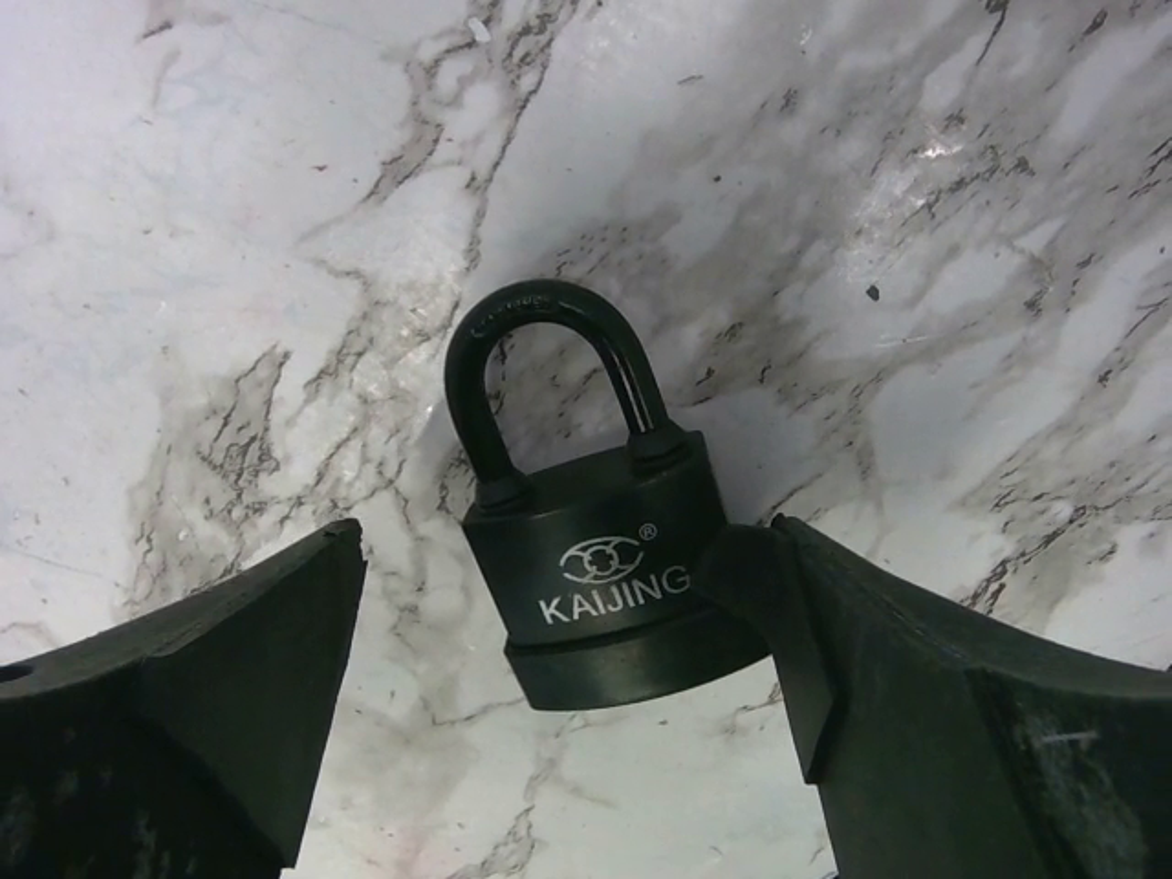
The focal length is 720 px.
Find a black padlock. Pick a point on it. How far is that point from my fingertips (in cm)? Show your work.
Where the fingertips would meet: pixel (563, 539), depth ≈ 14.9 cm
Black padlock: pixel (588, 544), depth ≈ 14.2 cm
Ahead = object depth − fingertip depth = 14.2 − 14.9 = -0.7 cm
Right of the fingertips ≈ 0.5 cm
Down from the fingertips ≈ 0.0 cm
Total distance = √(ahead² + right² + down²) = √((-0.7)² + 0.5² + 0.0²) = 0.9 cm
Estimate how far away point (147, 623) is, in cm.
9.3
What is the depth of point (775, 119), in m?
0.131
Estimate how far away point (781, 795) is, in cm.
19.9
